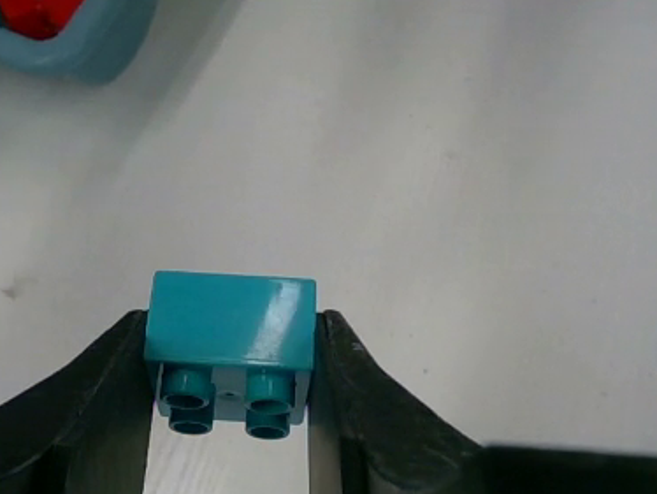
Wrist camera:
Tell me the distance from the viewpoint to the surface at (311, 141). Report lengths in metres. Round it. 0.42 m
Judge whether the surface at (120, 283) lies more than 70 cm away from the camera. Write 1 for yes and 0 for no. 0
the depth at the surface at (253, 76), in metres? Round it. 0.44 m
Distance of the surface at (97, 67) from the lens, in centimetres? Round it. 41 cm
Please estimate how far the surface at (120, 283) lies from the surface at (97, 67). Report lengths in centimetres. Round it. 14 cm
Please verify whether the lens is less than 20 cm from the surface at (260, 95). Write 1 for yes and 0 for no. 0
